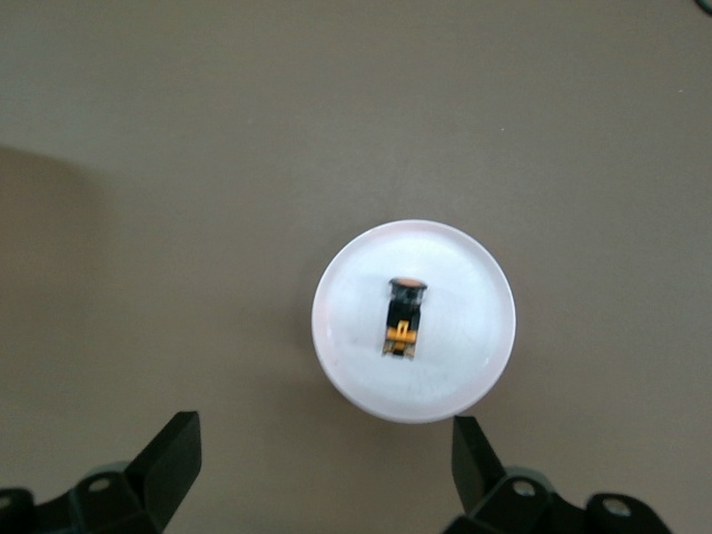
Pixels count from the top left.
Prompt: How far from point 223,455 is point 110,312? (Unit: centimetres) Digits only.
Response: 18.4

Prompt: How far off is point 134,368 from whoever took this picture? (Unit: centimetres) Digits only.
Response: 43.3

Prompt: Check: point 110,312 nearer than 20 cm to camera?
Response: No

Prompt: If I'm looking through this camera, how far away is point 151,141? (Unit: centimetres) Digits only.
Response: 42.3

Prompt: Point 582,22 — depth? (Unit: centimetres) Digits only.
Response: 38.7

Prompt: quick q: point 20,357 under 30 cm from the cam?
Response: No

